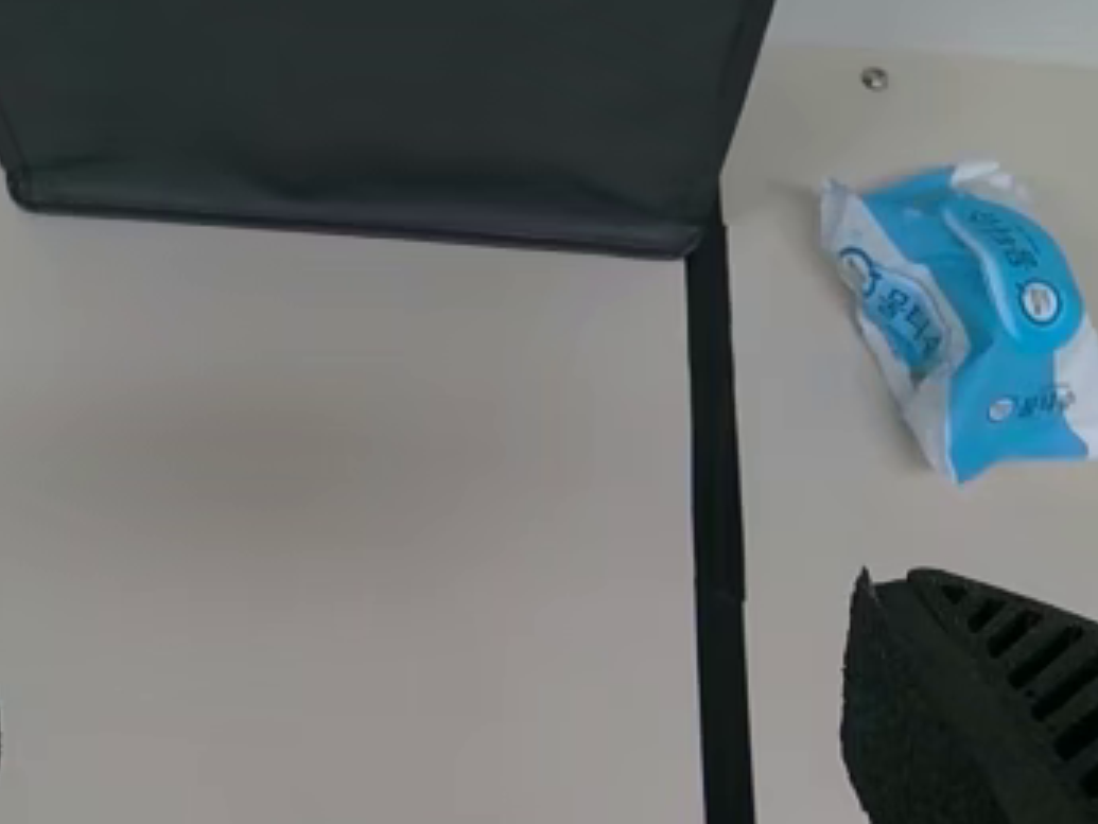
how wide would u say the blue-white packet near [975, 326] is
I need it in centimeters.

8.1 cm

